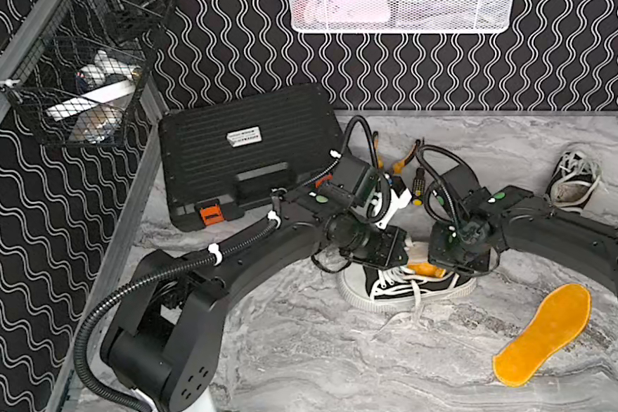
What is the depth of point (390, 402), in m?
0.834
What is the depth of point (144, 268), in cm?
48.6
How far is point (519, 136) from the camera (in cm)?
119.5
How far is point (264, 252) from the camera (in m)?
0.554
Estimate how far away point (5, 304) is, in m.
0.759
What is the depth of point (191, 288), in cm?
50.1
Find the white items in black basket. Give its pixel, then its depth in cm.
(95, 116), 83.9 cm
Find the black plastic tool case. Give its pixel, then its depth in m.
(218, 159), 1.057 m
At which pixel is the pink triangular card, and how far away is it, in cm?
(345, 3), 89.6 cm
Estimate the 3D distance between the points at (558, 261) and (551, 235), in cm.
3.2
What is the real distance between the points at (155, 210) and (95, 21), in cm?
38.4
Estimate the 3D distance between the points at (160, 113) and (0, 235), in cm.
54.0
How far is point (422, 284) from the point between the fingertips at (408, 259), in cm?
4.8
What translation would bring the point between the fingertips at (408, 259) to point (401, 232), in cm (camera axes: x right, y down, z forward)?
-1.4, -5.7, -9.0
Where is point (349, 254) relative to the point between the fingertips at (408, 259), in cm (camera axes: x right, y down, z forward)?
-9.2, -2.5, -10.5
